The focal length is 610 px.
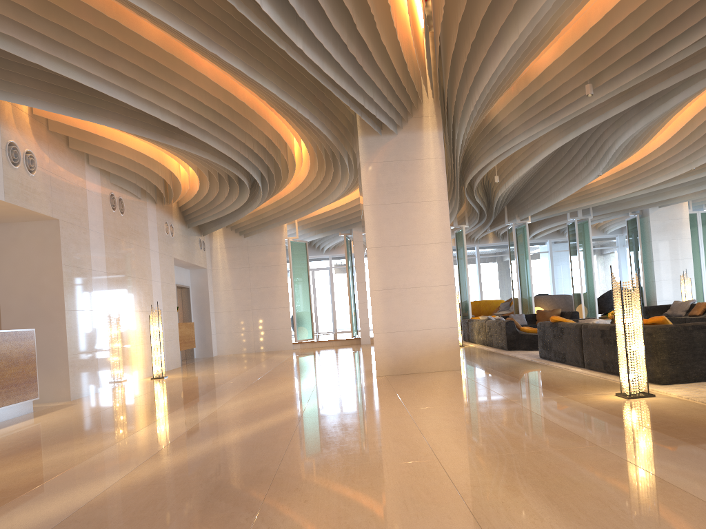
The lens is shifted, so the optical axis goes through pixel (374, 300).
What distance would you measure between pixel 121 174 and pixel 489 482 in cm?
971

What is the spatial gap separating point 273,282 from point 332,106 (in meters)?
10.7

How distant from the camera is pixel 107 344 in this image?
1018cm

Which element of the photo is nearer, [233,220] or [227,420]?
[227,420]

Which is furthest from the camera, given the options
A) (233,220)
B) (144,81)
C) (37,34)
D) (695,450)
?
(233,220)

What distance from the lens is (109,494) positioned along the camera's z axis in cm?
351

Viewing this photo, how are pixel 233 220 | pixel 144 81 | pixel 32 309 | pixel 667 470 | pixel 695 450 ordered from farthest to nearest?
1. pixel 233 220
2. pixel 32 309
3. pixel 144 81
4. pixel 695 450
5. pixel 667 470

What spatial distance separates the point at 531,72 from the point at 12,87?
633cm

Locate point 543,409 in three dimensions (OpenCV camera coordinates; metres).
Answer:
(1.44, 0.93, 5.19)

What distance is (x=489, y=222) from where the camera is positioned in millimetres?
20132

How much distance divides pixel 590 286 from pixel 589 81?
40.7 feet

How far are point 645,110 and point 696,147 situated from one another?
147 inches

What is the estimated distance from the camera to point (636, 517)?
252cm

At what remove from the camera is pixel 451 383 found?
7.44 metres

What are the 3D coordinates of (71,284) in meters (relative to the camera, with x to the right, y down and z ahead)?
(-4.45, -0.22, 8.99)

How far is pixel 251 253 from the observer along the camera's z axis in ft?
61.2

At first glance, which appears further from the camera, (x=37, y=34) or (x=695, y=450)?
(x=37, y=34)

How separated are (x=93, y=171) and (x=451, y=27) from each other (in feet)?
21.4

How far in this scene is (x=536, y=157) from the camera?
37.6 ft

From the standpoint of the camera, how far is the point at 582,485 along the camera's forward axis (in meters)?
3.00

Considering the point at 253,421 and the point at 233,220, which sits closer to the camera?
the point at 253,421

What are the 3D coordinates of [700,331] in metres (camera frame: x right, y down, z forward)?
(3.15, 0.31, 5.91)

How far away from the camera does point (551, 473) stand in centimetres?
326
